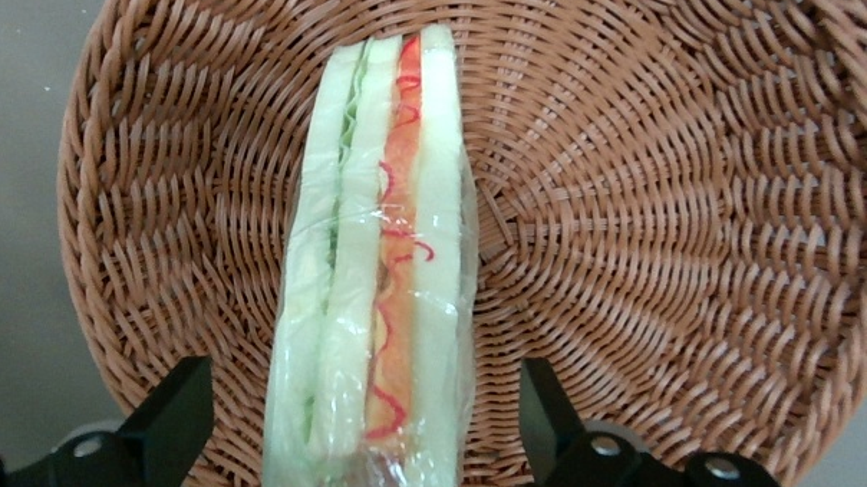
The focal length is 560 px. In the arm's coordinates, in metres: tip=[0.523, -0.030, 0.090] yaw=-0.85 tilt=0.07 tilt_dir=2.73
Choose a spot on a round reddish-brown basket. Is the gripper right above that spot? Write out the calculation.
Round reddish-brown basket: pixel (655, 10)
Where the gripper would land: (370, 369)
Offset right in the picture ≈ 0.101 m
Offset up in the picture ≈ 0.109 m
Picture right, in the arm's axes = (cos(yaw), sin(yaw)) = (cos(-0.85), sin(-0.85)) = (0.660, -0.751)
Picture up, in the arm's axes = (-sin(yaw), cos(yaw)) = (0.751, 0.660)
Move = offset right × picture right + offset up × picture up = 0.101 × (0.660, -0.751) + 0.109 × (0.751, 0.660) = (0.149, -0.004) m
Target = tip + move = (0.523, -0.030) + (0.149, -0.004) = (0.672, -0.034) m
Distance to move = √(0.149² + (-0.004)²) = 0.149 m
Lined up (within 0.02 m)? 0.149 ≥ 0.02, so no
